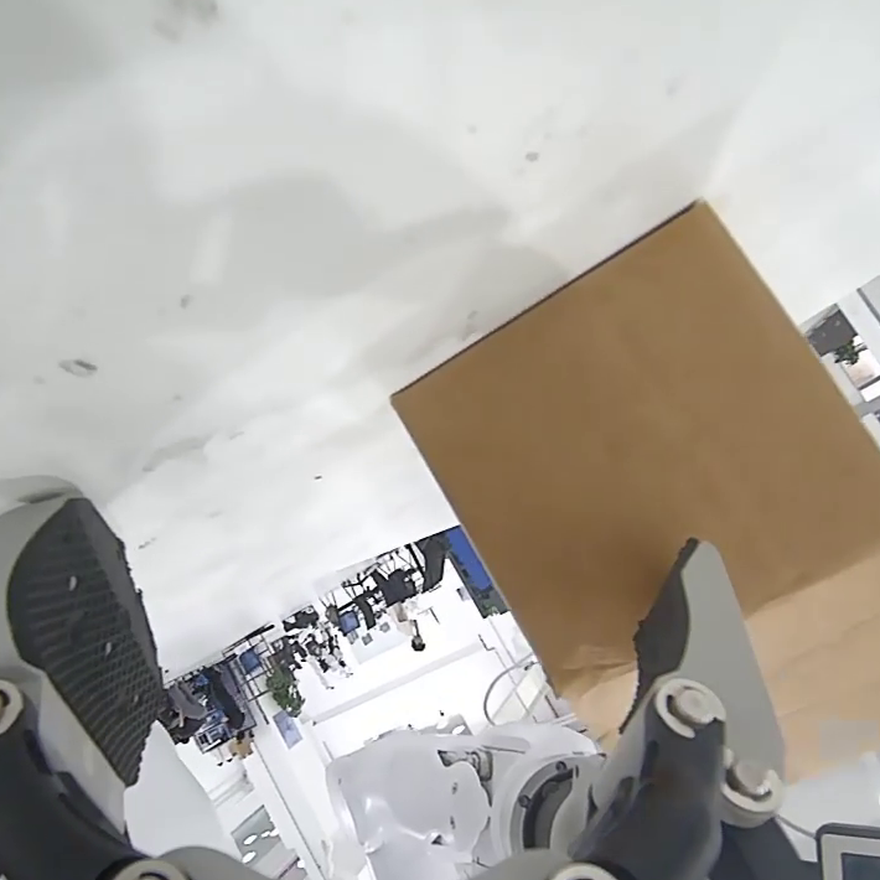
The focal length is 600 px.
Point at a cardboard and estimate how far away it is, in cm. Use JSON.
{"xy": [656, 408], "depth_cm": 12.6}
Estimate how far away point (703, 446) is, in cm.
12.3
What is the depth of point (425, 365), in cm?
13.5
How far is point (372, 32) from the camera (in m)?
0.047
